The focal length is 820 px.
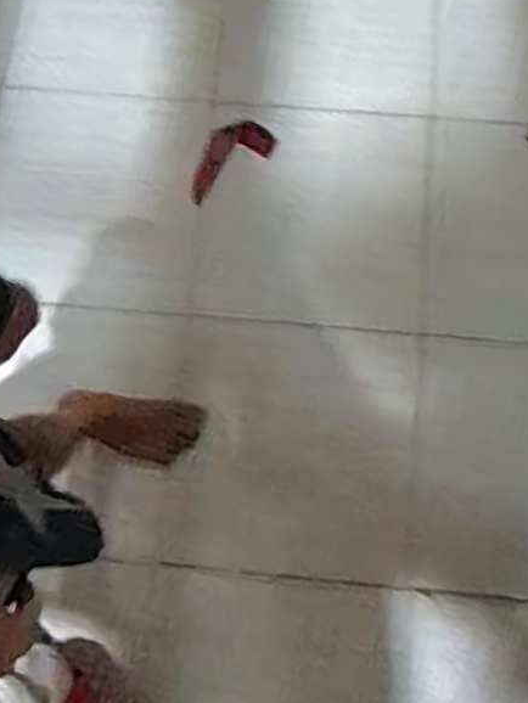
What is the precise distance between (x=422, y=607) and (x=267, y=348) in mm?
482

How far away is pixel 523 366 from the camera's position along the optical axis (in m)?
1.392

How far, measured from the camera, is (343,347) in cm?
142.4

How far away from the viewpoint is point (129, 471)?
1.453m

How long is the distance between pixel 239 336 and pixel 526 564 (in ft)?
1.940

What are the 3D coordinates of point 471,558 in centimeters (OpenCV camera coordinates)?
(33.6, 32.9, 137.7)

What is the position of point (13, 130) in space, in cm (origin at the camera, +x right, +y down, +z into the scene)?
(-47.9, -42.4, 154.5)

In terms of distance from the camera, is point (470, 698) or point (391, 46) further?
point (391, 46)

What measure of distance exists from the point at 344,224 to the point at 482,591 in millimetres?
650

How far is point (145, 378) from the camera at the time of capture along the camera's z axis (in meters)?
1.425

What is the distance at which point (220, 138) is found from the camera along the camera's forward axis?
4.873ft

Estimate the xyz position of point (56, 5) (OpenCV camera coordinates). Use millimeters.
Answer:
(-409, -681, 1554)

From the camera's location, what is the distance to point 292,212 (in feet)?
4.866

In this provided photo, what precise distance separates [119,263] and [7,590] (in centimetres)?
83.7

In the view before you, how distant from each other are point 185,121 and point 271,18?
0.286 metres

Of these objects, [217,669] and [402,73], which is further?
[402,73]

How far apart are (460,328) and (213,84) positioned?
2.123 feet

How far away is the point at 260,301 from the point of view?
145.6cm

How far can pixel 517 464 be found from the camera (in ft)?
4.552

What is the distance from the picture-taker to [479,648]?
4.404ft

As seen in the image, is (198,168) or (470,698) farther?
(198,168)
